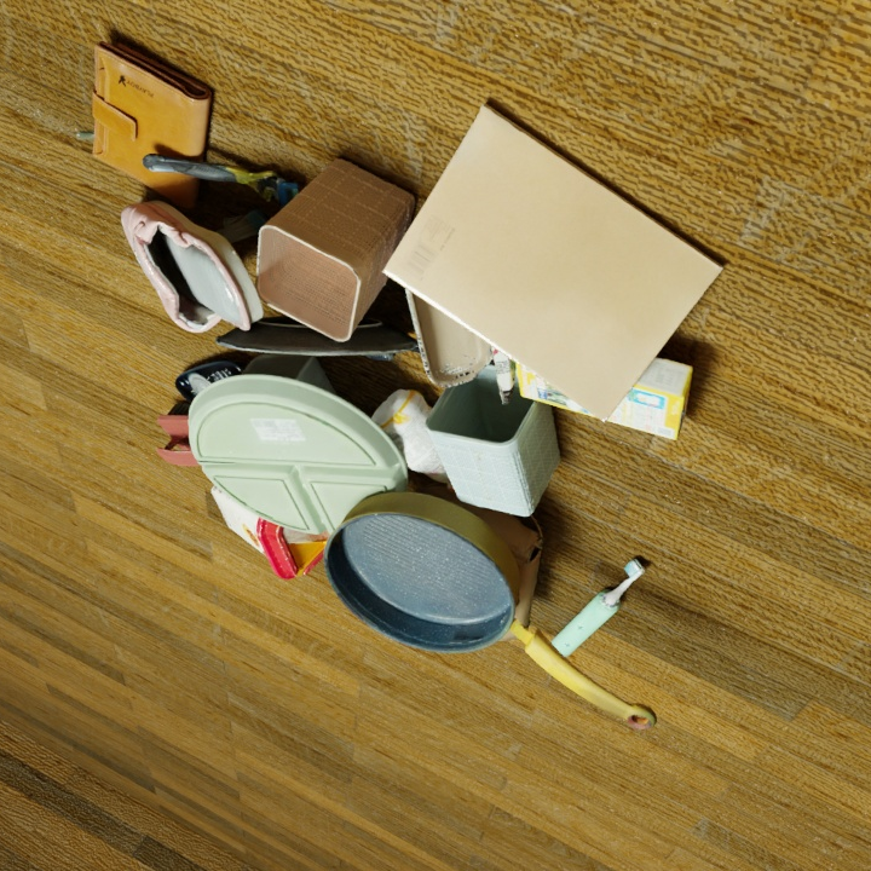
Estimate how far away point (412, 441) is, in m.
1.05
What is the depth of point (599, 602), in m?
1.17
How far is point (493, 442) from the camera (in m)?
0.97
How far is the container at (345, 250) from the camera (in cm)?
90.3
